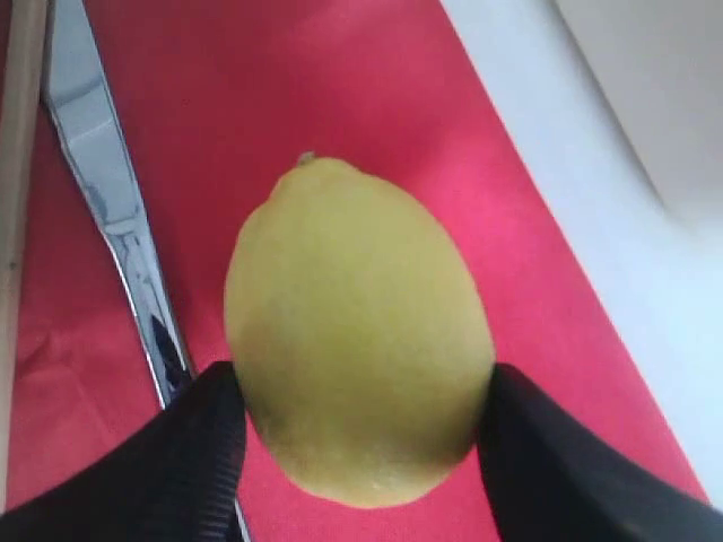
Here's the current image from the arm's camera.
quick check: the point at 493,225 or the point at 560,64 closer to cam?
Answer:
Closer: the point at 493,225
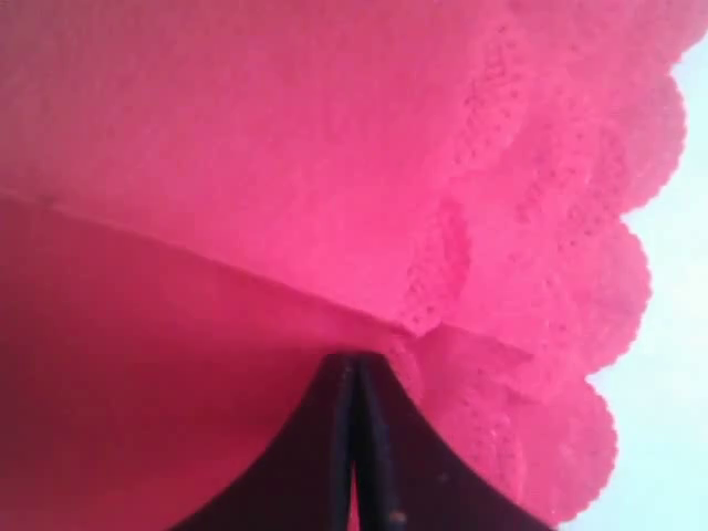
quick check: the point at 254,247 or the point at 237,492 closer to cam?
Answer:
Closer: the point at 237,492
